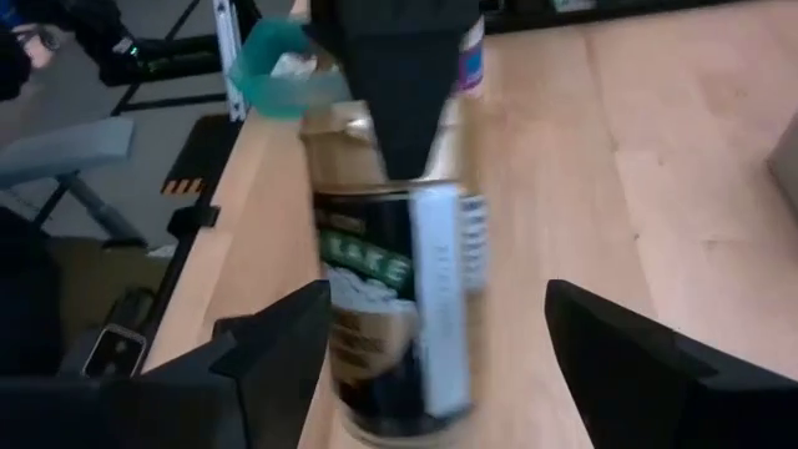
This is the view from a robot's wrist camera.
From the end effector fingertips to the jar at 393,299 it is 17 mm.
